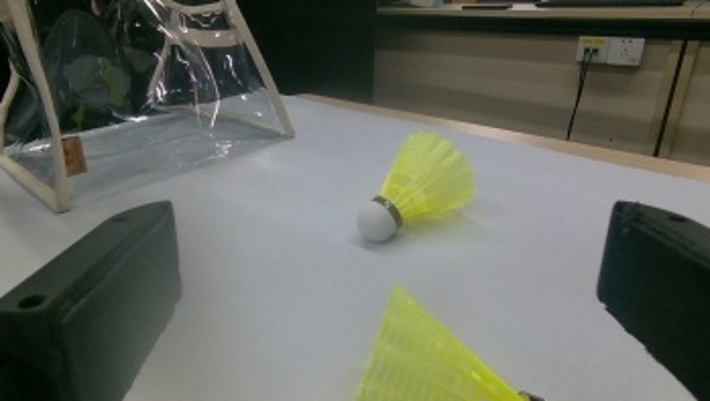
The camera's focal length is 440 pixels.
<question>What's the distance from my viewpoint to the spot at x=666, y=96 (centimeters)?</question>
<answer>109.6</answer>
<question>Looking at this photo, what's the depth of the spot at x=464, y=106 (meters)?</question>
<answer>1.474</answer>
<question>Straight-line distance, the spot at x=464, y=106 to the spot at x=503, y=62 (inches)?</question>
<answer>7.6</answer>
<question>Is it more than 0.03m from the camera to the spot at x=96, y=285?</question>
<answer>Yep</answer>
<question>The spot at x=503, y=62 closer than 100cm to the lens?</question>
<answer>Nope</answer>
